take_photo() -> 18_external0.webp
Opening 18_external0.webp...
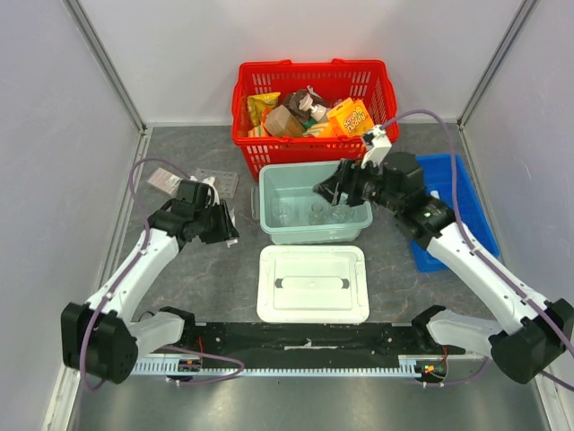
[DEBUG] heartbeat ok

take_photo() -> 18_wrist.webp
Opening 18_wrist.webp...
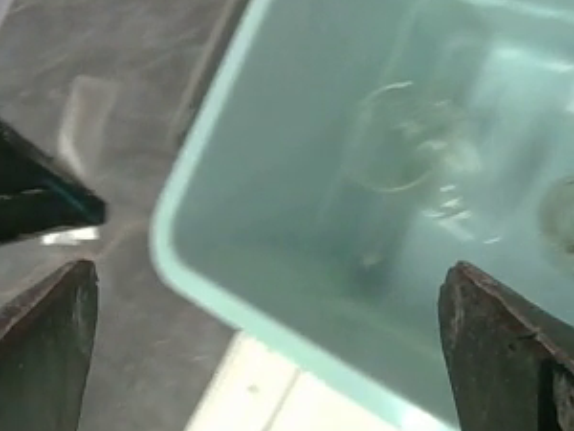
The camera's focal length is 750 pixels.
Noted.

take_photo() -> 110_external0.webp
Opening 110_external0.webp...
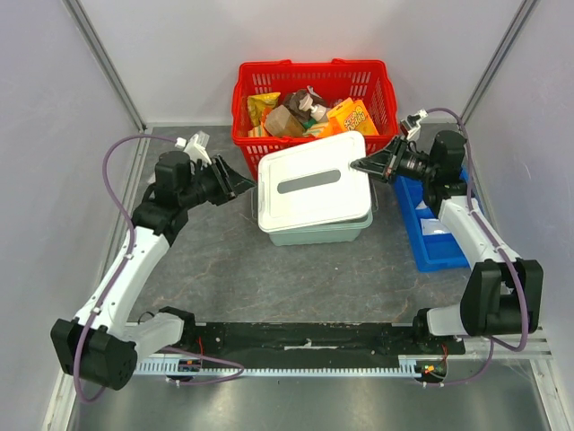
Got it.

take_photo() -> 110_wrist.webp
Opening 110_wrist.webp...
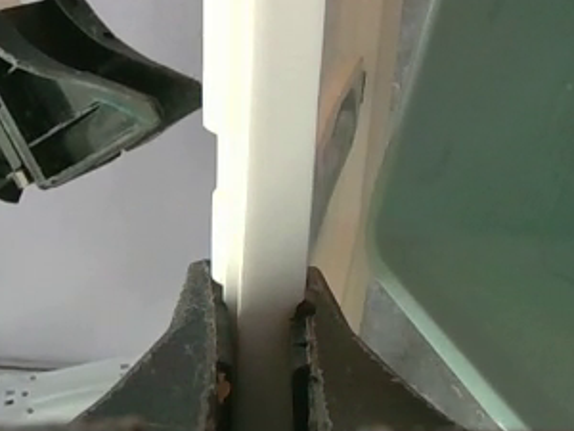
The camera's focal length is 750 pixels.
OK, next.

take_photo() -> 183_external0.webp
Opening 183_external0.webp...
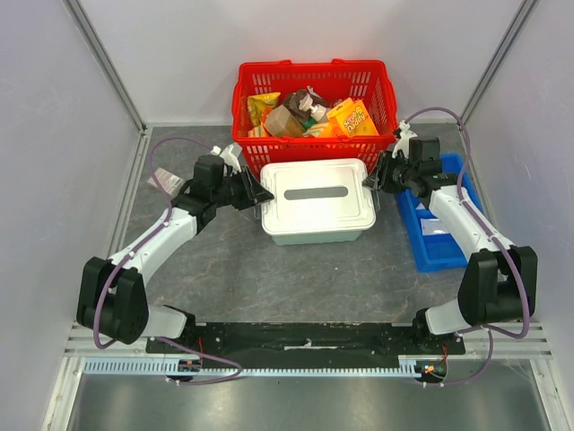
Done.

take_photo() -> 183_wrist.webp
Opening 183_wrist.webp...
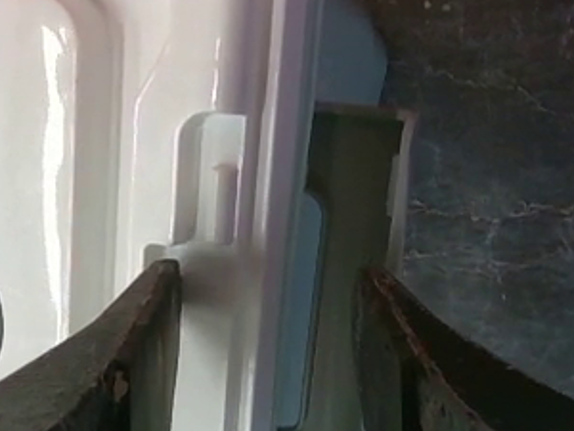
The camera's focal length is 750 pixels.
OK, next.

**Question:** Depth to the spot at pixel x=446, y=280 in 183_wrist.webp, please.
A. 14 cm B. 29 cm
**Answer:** B

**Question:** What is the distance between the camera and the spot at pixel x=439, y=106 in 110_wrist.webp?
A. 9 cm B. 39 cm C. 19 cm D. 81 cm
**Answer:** B

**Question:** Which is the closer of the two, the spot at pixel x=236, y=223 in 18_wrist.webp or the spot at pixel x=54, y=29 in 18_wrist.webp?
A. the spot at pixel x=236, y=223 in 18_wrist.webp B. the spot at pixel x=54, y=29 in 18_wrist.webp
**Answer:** A

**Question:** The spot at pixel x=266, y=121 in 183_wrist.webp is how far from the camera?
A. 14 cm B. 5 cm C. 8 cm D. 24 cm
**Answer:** A

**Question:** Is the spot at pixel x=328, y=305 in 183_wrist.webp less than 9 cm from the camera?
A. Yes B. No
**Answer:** B

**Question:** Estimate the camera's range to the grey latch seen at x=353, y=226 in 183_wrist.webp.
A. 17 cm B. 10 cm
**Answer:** A

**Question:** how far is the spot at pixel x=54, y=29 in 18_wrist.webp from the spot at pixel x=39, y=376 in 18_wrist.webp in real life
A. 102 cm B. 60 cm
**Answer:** B

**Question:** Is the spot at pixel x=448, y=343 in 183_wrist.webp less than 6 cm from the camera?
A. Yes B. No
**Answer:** B

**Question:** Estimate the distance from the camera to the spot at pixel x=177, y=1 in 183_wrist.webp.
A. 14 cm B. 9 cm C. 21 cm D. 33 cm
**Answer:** A

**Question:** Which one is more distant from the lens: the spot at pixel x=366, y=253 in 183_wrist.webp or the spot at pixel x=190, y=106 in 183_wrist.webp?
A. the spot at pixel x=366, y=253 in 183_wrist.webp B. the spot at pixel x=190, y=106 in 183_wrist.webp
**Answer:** A

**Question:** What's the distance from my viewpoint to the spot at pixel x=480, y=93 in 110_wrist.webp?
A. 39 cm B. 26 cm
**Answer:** A

